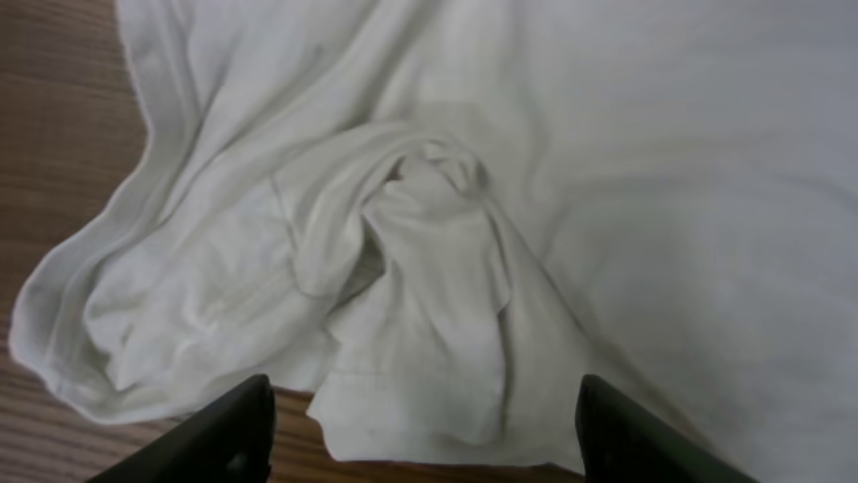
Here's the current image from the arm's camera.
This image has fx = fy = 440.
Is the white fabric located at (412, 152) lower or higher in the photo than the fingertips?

The white fabric located at (412, 152) is higher in the photo.

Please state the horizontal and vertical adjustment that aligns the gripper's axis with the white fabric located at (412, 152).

Move 0.007 meters left and 0.025 meters up.

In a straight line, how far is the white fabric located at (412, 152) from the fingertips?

0.115 meters from the fingertips.

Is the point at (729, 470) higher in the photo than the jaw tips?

No.

